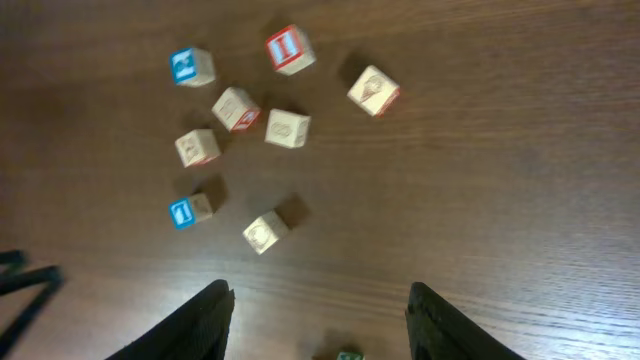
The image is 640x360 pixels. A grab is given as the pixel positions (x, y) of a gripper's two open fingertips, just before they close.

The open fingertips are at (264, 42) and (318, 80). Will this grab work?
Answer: Yes

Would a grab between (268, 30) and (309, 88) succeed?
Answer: Yes

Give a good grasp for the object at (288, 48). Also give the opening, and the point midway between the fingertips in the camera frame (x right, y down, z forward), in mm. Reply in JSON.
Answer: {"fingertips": [[270, 67], [324, 43]], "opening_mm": 59, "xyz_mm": [-20, -119, 314]}

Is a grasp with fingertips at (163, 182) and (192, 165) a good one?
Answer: No

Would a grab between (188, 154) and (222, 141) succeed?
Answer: Yes

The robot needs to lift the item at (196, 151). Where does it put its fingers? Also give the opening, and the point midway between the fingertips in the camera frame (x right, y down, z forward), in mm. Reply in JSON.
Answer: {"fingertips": [[182, 162], [229, 130]], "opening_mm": 77, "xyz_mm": [-127, -35, 366]}

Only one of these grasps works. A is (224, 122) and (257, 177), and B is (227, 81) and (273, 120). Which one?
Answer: B

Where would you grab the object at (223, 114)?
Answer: [[224, 84], [258, 139]]

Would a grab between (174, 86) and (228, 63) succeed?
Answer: Yes

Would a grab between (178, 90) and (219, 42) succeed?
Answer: Yes

